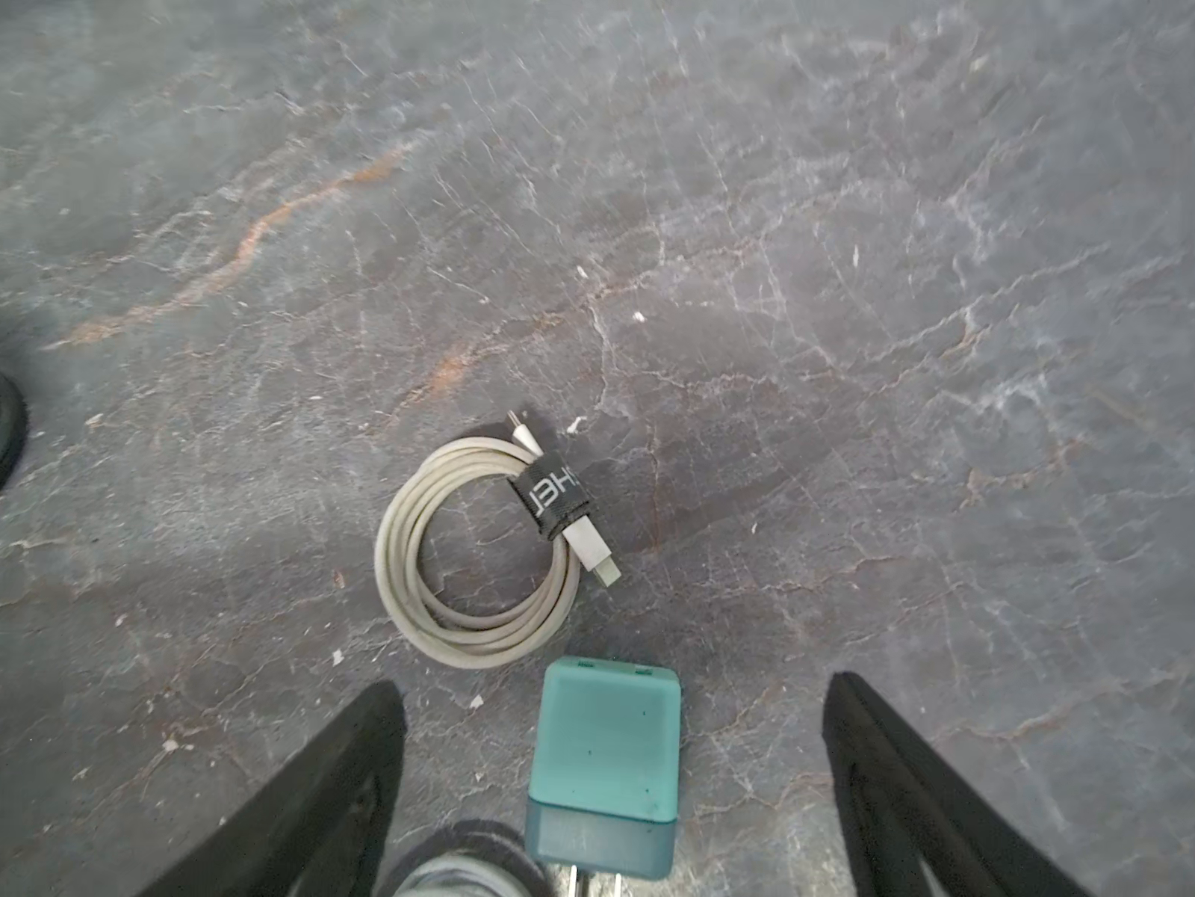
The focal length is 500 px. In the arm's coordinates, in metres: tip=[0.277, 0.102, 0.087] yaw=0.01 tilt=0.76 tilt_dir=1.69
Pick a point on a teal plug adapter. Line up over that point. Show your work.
Teal plug adapter: pixel (605, 765)
Spot straight below the gripper: (629, 678)
Error right in the picture: about -0.006 m
Error up in the picture: about -0.021 m
Picture right, in the arm's axes = (cos(yaw), sin(yaw)) = (cos(0.01), sin(0.01)) = (1.000, 0.010)
Picture up, in the arm's axes = (-sin(yaw), cos(yaw)) = (-0.010, 1.000)
Move = error right * picture right + error up * picture up = -0.006 * (1.000, 0.010) + (-0.021) * (-0.010, 1.000) = (-0.006, -0.021) m
Goal = tip + move = (0.277, 0.102) + (-0.006, -0.021) = (0.271, 0.081) m
Length of the move = sqrt((-0.006)^2 + (-0.021)^2) = 0.022 m
Lined up before moving (within 0.02 m)? 0.022 >= 0.02, so no
